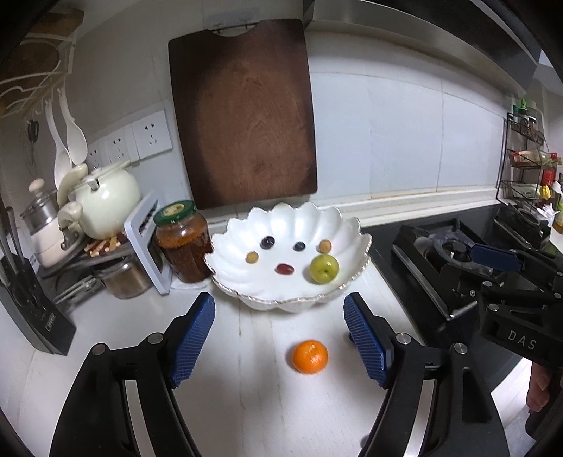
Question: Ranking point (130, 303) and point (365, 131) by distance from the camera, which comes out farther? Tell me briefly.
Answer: That's point (365, 131).

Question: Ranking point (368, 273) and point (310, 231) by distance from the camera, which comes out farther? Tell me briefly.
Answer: That's point (310, 231).

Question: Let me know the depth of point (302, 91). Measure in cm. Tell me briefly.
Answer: It's about 34.5 cm away.

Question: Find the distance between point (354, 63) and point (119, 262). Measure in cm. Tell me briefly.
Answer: 63.0 cm or so.

